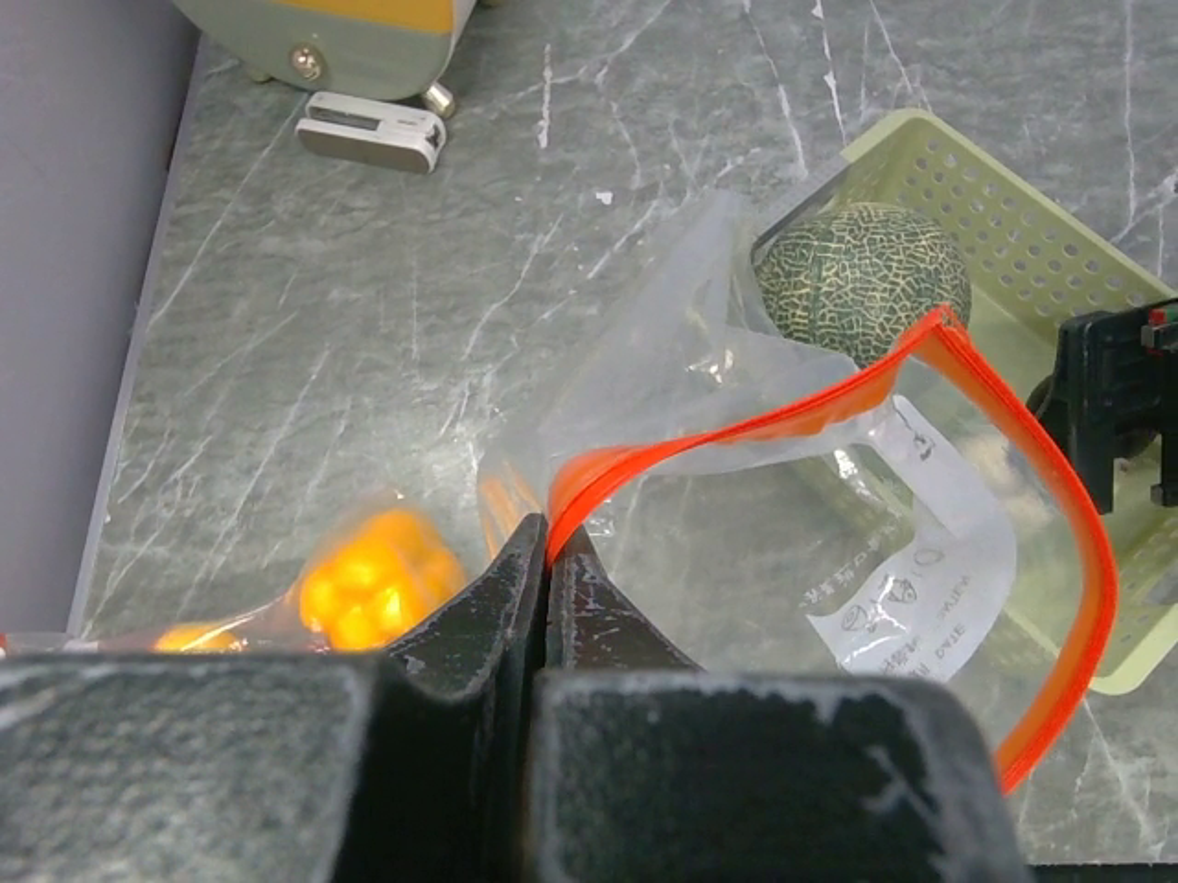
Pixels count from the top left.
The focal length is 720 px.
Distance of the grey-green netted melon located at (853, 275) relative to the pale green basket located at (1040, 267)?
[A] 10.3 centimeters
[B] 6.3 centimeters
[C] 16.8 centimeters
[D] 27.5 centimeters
[C]
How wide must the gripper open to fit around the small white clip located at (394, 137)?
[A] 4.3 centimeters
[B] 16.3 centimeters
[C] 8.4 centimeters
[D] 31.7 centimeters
[A]
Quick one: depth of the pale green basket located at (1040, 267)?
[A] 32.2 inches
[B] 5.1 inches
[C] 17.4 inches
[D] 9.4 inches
[C]
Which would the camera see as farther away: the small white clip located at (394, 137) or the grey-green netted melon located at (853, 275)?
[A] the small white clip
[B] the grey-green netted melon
[A]
